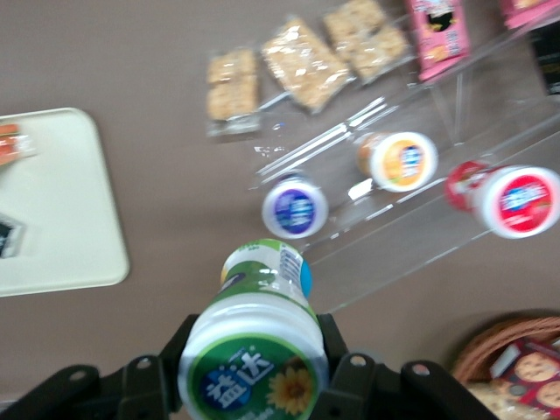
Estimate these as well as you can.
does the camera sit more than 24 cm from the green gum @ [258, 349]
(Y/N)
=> N
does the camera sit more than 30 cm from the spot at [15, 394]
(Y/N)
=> Y
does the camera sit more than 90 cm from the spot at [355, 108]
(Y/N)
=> N
